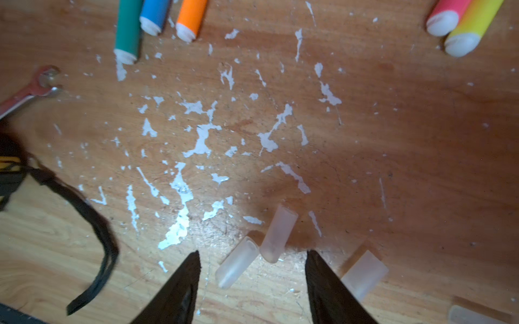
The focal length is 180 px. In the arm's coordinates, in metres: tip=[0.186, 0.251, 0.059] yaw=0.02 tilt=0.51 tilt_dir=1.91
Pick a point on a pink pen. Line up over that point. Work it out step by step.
Pink pen: pixel (444, 22)
Going straight down, the gripper lands at: (262, 226)
Error right in the image ≈ 0.118 m
Error up in the image ≈ 0.130 m
Image right, in the arm's axes = (cos(yaw), sin(yaw)) = (cos(0.02), sin(0.02)) = (1.000, 0.020)
Image up, in the arm's axes = (-sin(yaw), cos(yaw)) = (-0.020, 1.000)
Move = error right × image right + error up × image up = 0.118 × (1.000, 0.020) + 0.130 × (-0.020, 1.000) = (0.115, 0.132) m
Target = tip + move = (0.186, 0.251) + (0.115, 0.132) = (0.301, 0.383) m
Length of the move = √(0.115² + 0.132²) = 0.175 m
Lined up already (within 0.02 m)? 0.175 ≥ 0.02, so no
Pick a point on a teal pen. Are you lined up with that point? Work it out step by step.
Teal pen: pixel (128, 25)
Going straight down, the gripper lands at: (262, 226)
Error right in the image ≈ -0.105 m
Error up in the image ≈ 0.150 m
Image right, in the arm's axes = (cos(yaw), sin(yaw)) = (cos(0.02), sin(0.02)) = (1.000, 0.020)
Image up, in the arm's axes = (-sin(yaw), cos(yaw)) = (-0.020, 1.000)
Move = error right × image right + error up × image up = -0.105 × (1.000, 0.020) + 0.150 × (-0.020, 1.000) = (-0.108, 0.148) m
Target = tip + move = (0.186, 0.251) + (-0.108, 0.148) = (0.078, 0.399) m
Length of the move = √((-0.108)² + 0.148²) = 0.183 m
Lined up (within 0.02 m)? 0.183 ≥ 0.02, so no
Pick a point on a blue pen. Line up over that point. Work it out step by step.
Blue pen: pixel (154, 12)
Going straight down, the gripper lands at: (262, 226)
Error right in the image ≈ -0.083 m
Error up in the image ≈ 0.157 m
Image right, in the arm's axes = (cos(yaw), sin(yaw)) = (cos(0.02), sin(0.02)) = (1.000, 0.020)
Image up, in the arm's axes = (-sin(yaw), cos(yaw)) = (-0.020, 1.000)
Move = error right × image right + error up × image up = -0.083 × (1.000, 0.020) + 0.157 × (-0.020, 1.000) = (-0.086, 0.155) m
Target = tip + move = (0.186, 0.251) + (-0.086, 0.155) = (0.100, 0.406) m
Length of the move = √((-0.086)² + 0.155²) = 0.177 m
Lined up already (within 0.02 m)? 0.177 ≥ 0.02, so no
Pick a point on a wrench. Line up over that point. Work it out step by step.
Wrench: pixel (38, 88)
Going straight down, the gripper lands at: (262, 226)
Error right in the image ≈ -0.204 m
Error up in the image ≈ 0.110 m
Image right, in the arm's axes = (cos(yaw), sin(yaw)) = (cos(0.02), sin(0.02)) = (1.000, 0.020)
Image up, in the arm's axes = (-sin(yaw), cos(yaw)) = (-0.020, 1.000)
Move = error right × image right + error up × image up = -0.204 × (1.000, 0.020) + 0.110 × (-0.020, 1.000) = (-0.206, 0.106) m
Target = tip + move = (0.186, 0.251) + (-0.206, 0.106) = (-0.020, 0.357) m
Length of the move = √((-0.206)² + 0.106²) = 0.232 m
Lined up already (within 0.02 m)? 0.232 ≥ 0.02, so no
